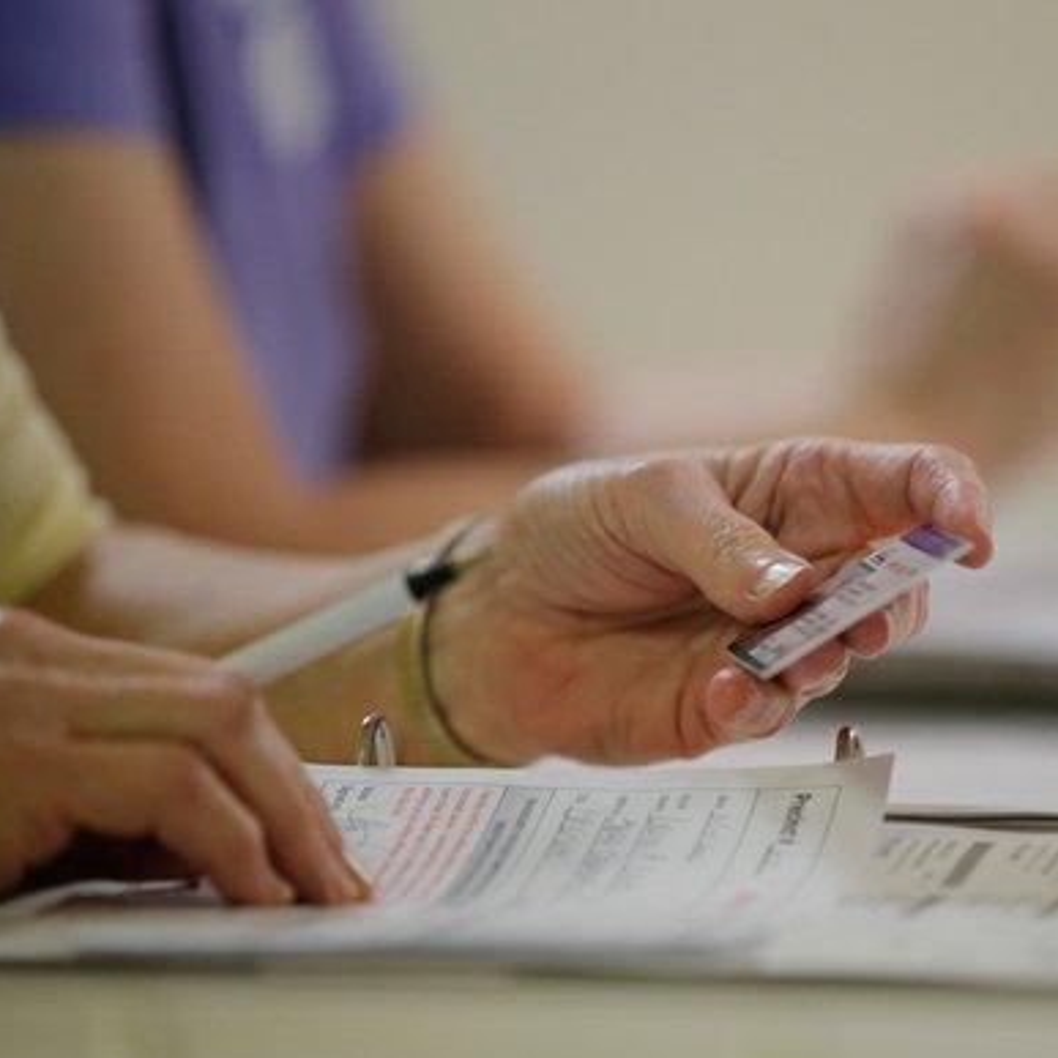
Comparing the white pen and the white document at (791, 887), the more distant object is the white pen.
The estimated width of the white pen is 0.4 in.
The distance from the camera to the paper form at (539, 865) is 34.0 in.
